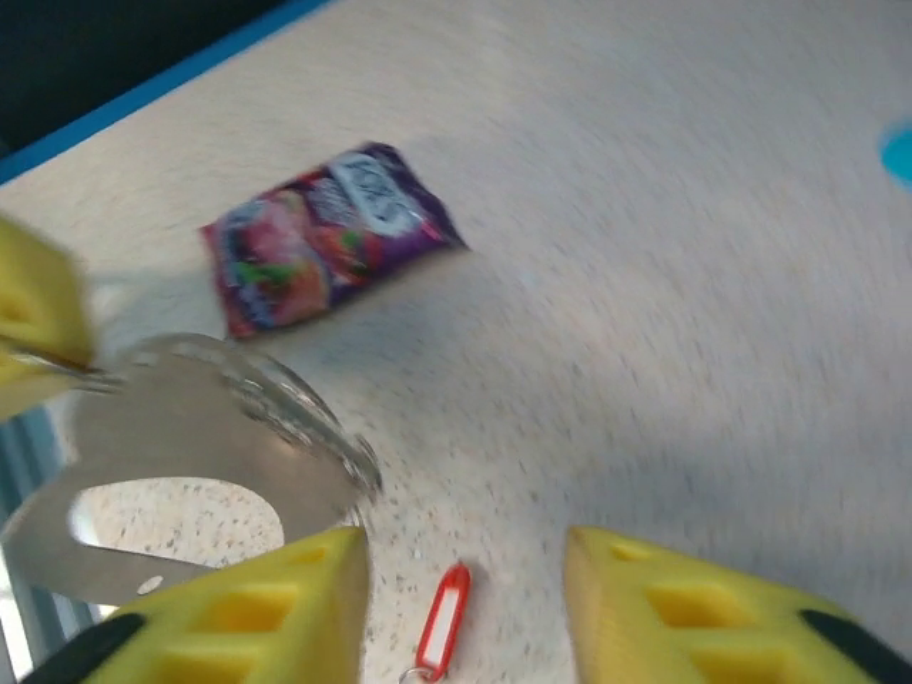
Would a depth camera at this viewpoint give the red tag seen at (448,609) a lesser depth reading than the purple sweet packet seen at (328,234)?
[a] no [b] yes
[b]

If a loop walks image rows from top to bottom, which of the red tag seen at (448,609) or the purple sweet packet seen at (328,234) does it hit first?
[a] the purple sweet packet [b] the red tag
[a]

